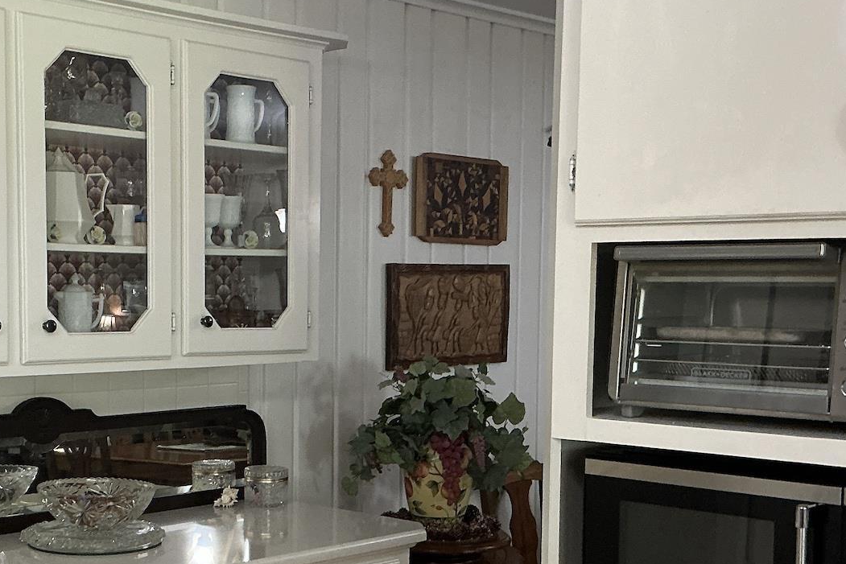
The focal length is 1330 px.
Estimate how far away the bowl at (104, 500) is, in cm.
317.5
